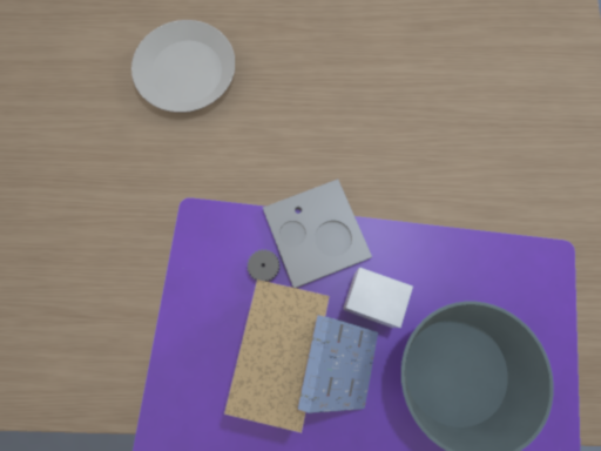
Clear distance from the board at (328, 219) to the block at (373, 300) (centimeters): 1
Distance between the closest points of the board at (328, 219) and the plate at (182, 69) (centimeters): 17
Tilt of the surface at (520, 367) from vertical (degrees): 14
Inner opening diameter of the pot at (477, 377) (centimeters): 16
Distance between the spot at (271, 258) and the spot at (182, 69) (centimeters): 31
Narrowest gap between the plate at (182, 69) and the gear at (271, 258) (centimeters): 22
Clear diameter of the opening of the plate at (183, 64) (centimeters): 15
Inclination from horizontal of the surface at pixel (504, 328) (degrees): 76
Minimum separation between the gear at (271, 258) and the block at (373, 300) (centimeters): 9
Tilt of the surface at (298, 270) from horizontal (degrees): 0
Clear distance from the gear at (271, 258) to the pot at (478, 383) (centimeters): 18
